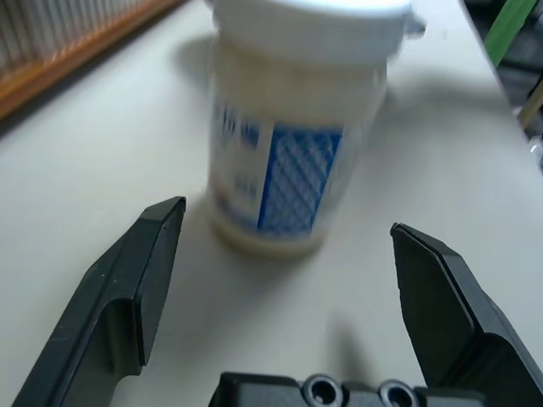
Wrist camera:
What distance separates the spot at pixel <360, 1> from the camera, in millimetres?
Approximately 95mm
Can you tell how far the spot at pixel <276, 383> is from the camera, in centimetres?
Approximately 6.2cm
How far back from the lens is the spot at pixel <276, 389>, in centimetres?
Approximately 6.1cm
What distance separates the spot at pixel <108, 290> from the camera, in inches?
Approximately 2.7in
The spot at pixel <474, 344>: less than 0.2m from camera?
Yes
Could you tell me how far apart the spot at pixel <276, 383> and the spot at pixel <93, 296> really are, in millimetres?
Approximately 37mm
